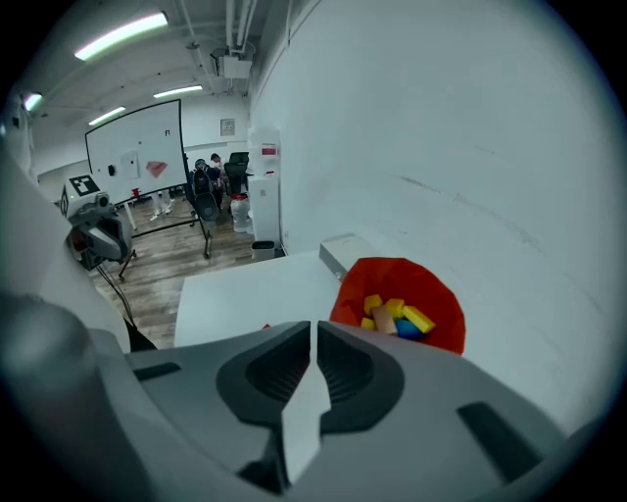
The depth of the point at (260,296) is 15 in.
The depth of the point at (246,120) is 129 in.
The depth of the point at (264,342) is 3 in.
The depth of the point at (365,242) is 19 in.
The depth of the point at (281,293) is 15 in.
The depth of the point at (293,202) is 44 in.
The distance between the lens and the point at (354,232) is 21 in.
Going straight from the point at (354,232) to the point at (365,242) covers 3 in.
